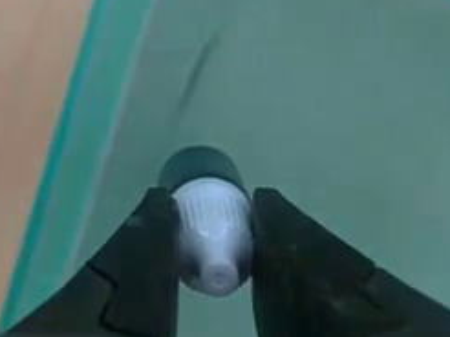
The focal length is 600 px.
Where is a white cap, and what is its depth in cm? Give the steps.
Location: (213, 204)
Opposite edges: (210, 177), (217, 294)
Size in the image = √((217 − 210)² + (294 − 177)²) = 117 px
Real size ≈ 2.1 cm
Distance = focal length × real size ÷ size in the image = 600 × 2.1 ÷ 117 = 10.8 cm
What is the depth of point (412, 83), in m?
0.16
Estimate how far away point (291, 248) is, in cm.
8.1
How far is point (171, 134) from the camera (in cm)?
15.5
